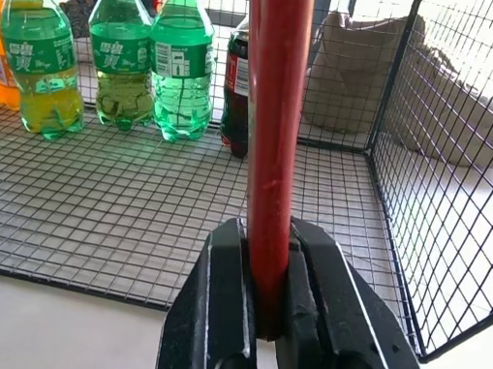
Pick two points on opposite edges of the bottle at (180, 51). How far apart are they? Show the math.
Actual size ≈ 5.3 cm
Endpoints: (151, 52), (211, 50)
Apparent size = sqrt((211 - 151)^2 + (52 - 50)^2) = 60 px
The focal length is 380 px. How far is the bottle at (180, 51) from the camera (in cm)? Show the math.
Distance from the camera = focal length * actual size / apparent size = 380 * 5.3 / 60 = 33.6 cm
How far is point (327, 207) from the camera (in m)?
0.316
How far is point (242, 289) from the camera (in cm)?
6.8
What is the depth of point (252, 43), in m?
0.059
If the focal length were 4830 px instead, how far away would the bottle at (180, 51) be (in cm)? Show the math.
Distance from the camera = focal length * actual size / apparent size = 4830 * 5.3 / 60 = 426.6 cm
